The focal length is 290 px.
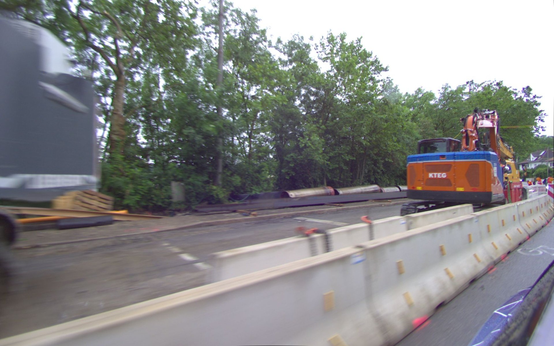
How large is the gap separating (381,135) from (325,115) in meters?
4.32

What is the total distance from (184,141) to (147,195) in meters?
2.94

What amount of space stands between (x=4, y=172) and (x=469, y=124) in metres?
11.1

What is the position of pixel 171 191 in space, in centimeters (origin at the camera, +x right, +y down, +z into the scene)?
(-406, 84, 1143)

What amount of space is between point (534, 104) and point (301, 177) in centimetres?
3705

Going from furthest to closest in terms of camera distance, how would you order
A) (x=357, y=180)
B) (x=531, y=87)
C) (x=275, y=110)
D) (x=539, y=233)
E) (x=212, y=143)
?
(x=531, y=87) → (x=357, y=180) → (x=275, y=110) → (x=212, y=143) → (x=539, y=233)

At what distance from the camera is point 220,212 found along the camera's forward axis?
10.4m

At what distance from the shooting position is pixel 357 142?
68.6 feet

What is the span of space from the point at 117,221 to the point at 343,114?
43.7 feet

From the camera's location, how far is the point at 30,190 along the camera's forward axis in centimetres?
256

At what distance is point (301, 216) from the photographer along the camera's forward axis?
10.5 m

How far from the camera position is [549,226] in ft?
27.4

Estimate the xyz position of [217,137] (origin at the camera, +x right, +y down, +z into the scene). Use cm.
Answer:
(-230, -128, 1193)

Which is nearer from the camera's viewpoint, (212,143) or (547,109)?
(212,143)

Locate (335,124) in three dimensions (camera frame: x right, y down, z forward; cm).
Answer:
(403, -281, 1851)

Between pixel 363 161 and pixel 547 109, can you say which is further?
pixel 547 109

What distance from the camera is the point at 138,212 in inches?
363

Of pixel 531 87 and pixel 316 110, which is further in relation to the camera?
pixel 531 87

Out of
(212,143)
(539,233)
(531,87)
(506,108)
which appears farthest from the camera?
(506,108)

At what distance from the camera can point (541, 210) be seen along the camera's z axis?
8.98m

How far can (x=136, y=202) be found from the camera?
1096 cm

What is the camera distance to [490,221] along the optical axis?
5.26m

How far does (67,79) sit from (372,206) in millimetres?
13179
